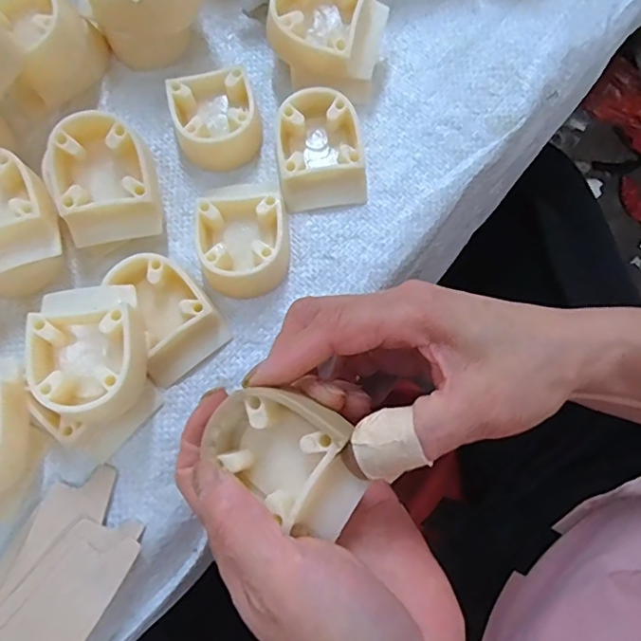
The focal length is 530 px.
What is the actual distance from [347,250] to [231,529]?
0.526ft

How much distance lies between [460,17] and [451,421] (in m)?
0.25

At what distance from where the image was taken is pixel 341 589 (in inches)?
6.66

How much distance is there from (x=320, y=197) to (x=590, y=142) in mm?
1000

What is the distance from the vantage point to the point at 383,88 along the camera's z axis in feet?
1.01

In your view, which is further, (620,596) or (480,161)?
(480,161)

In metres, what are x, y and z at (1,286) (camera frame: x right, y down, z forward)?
(-0.168, -0.018, 0.280)

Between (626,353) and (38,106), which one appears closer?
(626,353)

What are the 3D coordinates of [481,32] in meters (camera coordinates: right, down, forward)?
(0.094, -0.169, 0.313)

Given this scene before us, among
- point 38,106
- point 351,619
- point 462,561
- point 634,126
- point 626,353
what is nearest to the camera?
point 351,619

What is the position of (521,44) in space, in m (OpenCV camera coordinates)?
(0.117, -0.161, 0.311)

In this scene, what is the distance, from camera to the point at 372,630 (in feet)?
0.54

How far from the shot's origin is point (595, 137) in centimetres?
107.9

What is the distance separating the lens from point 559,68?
31.0 centimetres

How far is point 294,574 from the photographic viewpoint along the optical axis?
0.17m

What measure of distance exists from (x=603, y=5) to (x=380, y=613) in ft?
1.16

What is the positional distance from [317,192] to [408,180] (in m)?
0.05

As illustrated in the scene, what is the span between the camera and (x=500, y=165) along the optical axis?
12.46 inches

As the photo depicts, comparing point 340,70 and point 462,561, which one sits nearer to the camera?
point 340,70

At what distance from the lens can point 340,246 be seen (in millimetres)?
289

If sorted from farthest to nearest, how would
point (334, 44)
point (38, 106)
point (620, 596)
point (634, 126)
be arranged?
1. point (634, 126)
2. point (38, 106)
3. point (334, 44)
4. point (620, 596)

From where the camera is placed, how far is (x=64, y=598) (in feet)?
0.80

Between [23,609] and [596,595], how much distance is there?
0.857 ft
